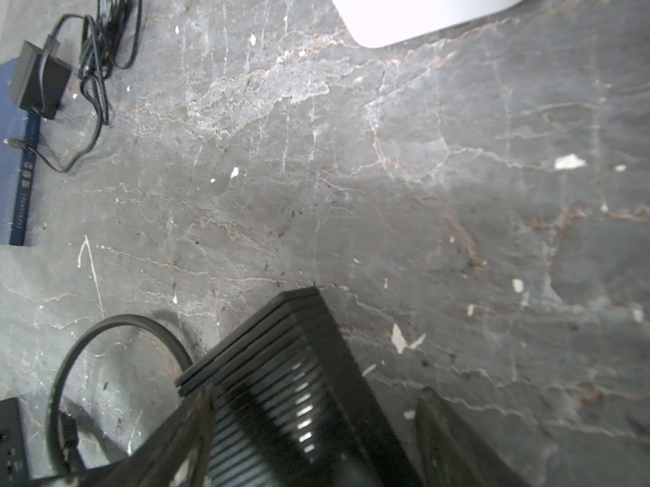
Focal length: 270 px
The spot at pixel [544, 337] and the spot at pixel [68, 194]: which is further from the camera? The farther one is the spot at pixel [68, 194].
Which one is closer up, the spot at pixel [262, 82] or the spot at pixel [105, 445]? Should be the spot at pixel [262, 82].
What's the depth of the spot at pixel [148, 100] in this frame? Depth: 18.7 cm.
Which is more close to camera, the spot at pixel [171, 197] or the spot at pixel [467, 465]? The spot at pixel [467, 465] is closer to the camera.
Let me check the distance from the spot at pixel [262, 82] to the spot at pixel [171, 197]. They're about 8.5 cm apart.
